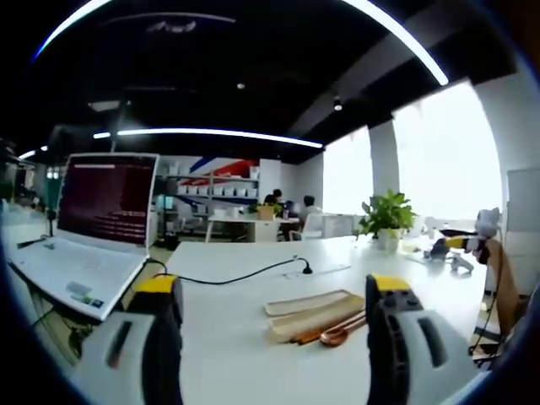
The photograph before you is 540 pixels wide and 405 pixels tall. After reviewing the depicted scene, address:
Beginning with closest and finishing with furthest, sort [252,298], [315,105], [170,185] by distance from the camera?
[252,298], [315,105], [170,185]

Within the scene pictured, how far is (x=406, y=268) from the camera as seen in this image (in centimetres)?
54.2

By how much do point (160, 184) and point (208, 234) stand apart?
5.244 ft

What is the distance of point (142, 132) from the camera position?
299.8 cm

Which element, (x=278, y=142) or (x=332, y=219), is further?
(x=278, y=142)

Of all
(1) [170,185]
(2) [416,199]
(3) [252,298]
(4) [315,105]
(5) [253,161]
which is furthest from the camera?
(5) [253,161]

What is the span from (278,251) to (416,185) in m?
2.42

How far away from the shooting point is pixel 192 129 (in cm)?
327.7

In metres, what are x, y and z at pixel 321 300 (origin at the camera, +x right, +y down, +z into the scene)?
(0.121, 0.262, 0.396)

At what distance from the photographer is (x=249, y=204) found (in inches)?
203.91

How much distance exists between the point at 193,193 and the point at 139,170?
16.000 feet

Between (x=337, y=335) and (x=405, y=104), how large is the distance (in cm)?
314.9

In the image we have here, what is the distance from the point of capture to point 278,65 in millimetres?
1931

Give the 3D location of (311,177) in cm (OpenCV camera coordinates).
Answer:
(109.0, -67.2, 510.8)

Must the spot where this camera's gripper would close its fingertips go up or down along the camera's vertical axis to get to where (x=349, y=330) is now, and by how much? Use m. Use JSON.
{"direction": "down", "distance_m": 0.209}

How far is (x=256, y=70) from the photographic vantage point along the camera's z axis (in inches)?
80.35

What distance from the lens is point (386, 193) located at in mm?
2579

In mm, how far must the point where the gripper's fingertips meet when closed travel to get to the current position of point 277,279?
473

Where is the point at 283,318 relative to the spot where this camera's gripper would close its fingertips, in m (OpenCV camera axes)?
(0.020, 0.197, 0.186)

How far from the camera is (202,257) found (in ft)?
2.35

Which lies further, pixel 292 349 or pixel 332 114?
pixel 332 114

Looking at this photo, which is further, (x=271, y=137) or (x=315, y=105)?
(x=271, y=137)

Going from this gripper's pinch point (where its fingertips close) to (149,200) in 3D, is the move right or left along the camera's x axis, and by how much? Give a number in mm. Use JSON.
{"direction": "left", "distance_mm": 285}

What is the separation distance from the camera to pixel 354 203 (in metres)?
3.43

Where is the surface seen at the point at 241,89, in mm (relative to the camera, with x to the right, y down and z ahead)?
(-559, -1866, 2523)

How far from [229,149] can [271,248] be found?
488.5 centimetres

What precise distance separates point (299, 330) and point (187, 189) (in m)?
5.20
